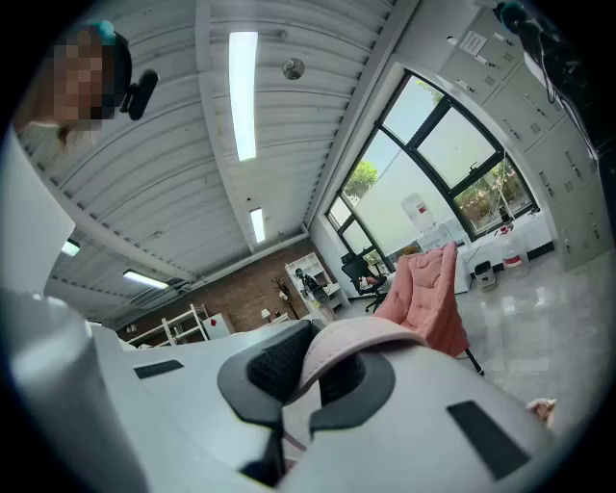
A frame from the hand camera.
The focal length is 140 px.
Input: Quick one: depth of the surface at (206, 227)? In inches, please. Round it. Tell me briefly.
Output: The surface at (206, 227) appears at a camera distance of 103 inches.
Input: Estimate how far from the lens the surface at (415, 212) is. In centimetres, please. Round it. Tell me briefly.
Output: Measured from the camera, the surface at (415, 212) is 162 centimetres away.
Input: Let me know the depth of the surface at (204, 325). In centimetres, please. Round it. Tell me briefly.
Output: The z-distance from the camera to the surface at (204, 325) is 304 centimetres.
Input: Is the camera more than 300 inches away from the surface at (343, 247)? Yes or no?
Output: No
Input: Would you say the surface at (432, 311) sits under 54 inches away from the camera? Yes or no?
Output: Yes
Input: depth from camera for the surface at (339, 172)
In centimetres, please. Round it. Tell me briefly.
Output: The z-distance from the camera to the surface at (339, 172) is 286 centimetres.
